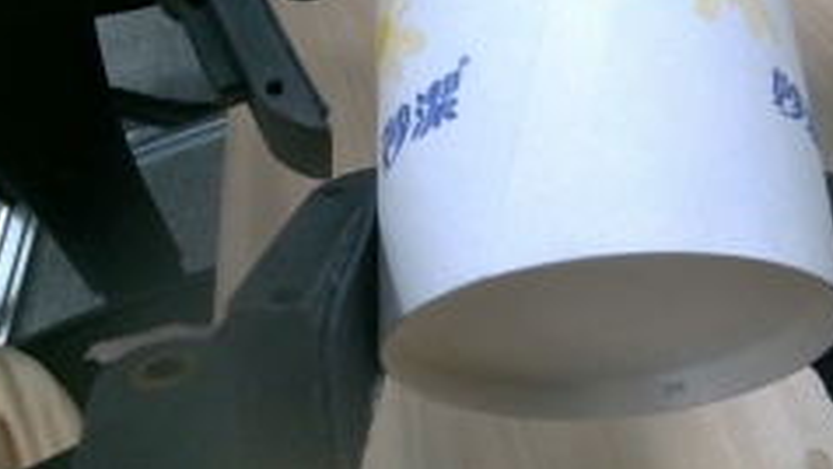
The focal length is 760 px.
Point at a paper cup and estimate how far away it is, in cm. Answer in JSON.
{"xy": [614, 281], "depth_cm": 6.4}
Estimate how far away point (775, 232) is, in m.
0.065
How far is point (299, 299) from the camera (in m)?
0.063
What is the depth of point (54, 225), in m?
0.458
